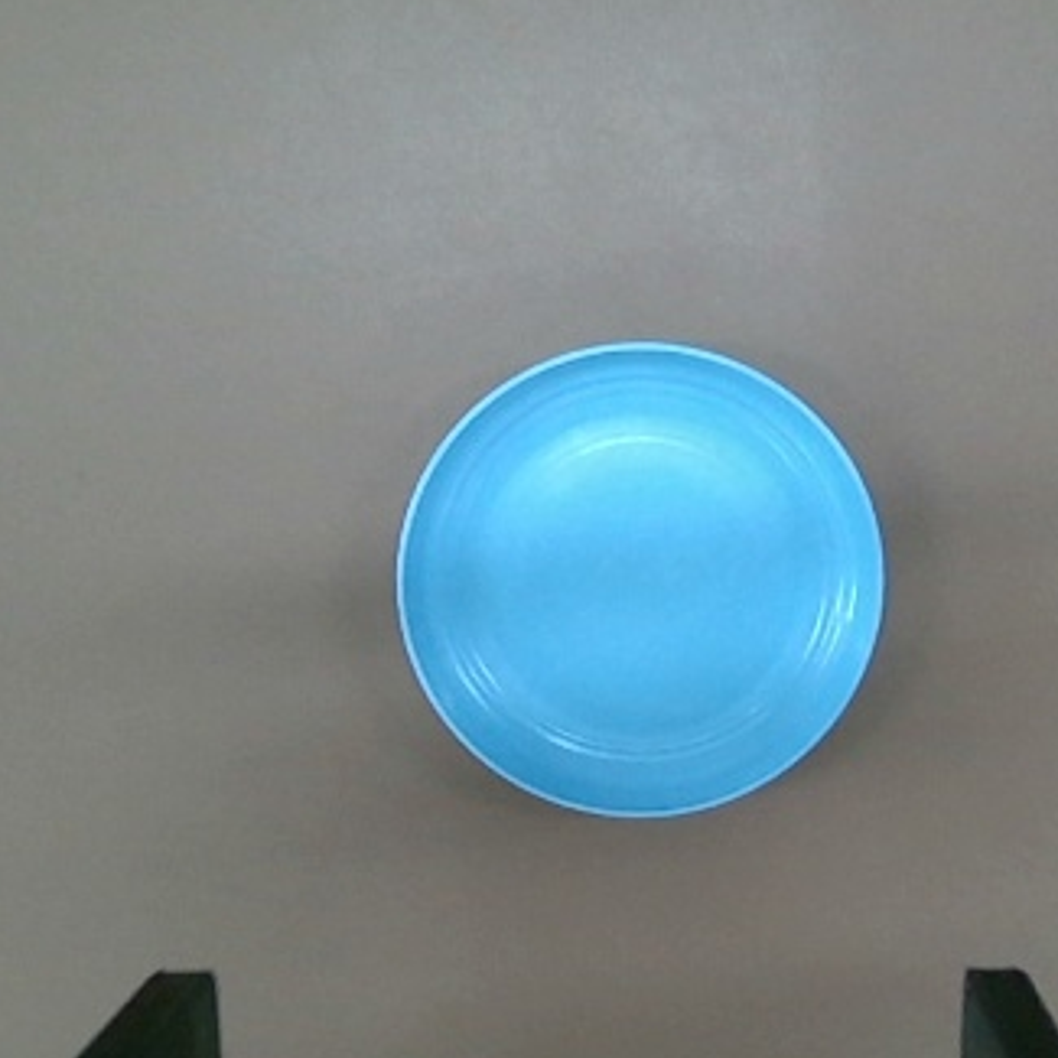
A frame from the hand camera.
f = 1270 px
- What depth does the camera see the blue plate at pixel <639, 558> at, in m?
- About 0.530 metres
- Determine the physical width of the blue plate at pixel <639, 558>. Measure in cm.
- About 19.7 centimetres
